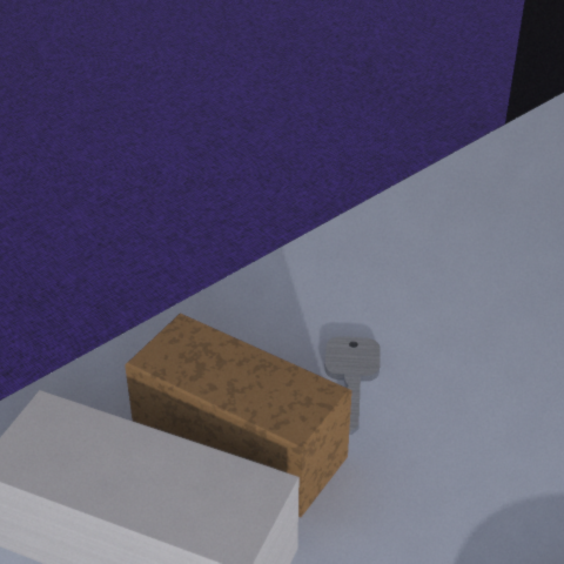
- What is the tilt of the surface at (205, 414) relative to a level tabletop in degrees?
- about 90 deg
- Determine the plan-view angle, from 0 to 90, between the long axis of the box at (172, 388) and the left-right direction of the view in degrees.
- about 33 deg
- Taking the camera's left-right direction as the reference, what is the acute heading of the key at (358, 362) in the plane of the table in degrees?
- about 85 deg
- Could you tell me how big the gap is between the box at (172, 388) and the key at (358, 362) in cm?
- about 1.0 cm
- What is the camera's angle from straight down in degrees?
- about 50 deg
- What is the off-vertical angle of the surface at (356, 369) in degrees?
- about 88 deg
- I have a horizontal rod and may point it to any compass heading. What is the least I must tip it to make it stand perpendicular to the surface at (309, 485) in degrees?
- about 0 deg
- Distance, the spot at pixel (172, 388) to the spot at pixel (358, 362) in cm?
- about 9.3 cm
